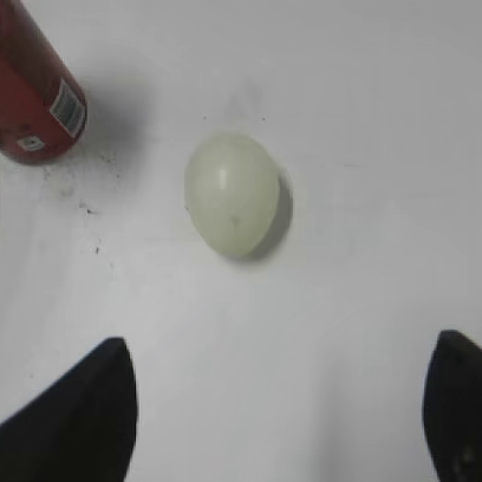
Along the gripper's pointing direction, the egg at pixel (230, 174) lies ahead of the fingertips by 15.6 cm.
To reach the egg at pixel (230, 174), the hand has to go left.
